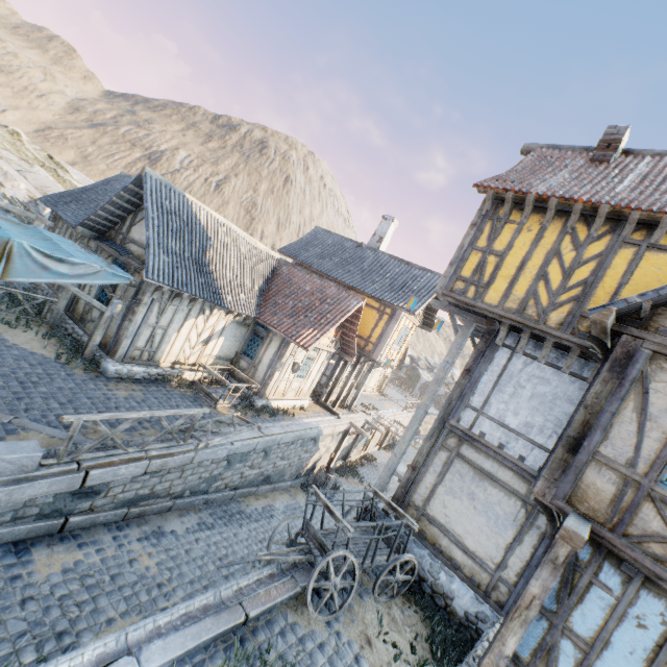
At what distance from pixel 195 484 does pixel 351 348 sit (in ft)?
31.8

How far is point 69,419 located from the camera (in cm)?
608

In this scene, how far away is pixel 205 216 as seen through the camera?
1314 cm

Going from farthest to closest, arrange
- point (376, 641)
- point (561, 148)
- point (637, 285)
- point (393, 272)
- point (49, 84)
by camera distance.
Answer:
1. point (49, 84)
2. point (393, 272)
3. point (561, 148)
4. point (637, 285)
5. point (376, 641)

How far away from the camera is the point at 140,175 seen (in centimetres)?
1102

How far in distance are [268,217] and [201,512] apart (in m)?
75.8

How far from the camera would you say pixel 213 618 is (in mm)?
5039

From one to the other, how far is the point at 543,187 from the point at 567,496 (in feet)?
23.5

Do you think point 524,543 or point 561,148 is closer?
point 524,543

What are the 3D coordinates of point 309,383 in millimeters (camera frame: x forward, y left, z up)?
(17203, 1263, -2554)

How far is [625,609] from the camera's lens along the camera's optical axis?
15.6ft

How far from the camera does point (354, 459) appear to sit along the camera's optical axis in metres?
23.4

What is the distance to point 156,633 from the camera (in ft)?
15.2

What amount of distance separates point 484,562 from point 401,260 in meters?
16.2

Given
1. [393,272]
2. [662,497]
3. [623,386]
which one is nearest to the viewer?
[662,497]

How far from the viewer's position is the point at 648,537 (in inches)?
184

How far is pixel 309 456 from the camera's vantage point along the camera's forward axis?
53.7 feet

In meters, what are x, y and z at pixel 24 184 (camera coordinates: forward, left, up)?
(19.98, 18.52, 8.90)

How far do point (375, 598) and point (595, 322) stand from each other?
22.8ft

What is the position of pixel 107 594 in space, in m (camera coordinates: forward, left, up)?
(6.17, 4.17, -4.83)

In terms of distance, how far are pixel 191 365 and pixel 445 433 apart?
9.99 meters

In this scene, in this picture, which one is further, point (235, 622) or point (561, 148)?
point (561, 148)

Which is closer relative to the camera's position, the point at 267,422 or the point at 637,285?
the point at 637,285
